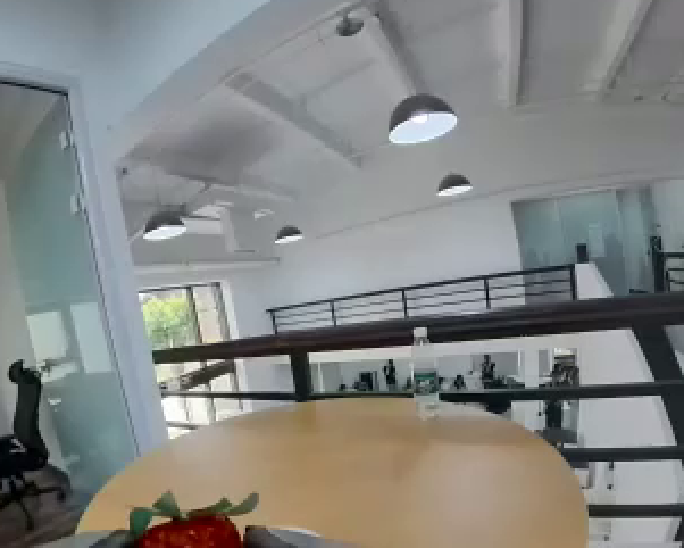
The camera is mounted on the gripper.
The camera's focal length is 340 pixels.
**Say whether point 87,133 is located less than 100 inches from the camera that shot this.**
Yes.

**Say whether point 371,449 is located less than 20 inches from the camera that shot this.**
No.

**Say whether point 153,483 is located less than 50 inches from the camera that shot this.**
Yes.

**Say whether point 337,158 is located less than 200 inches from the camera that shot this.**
No.

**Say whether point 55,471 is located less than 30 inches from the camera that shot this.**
No.

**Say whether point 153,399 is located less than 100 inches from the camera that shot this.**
Yes.

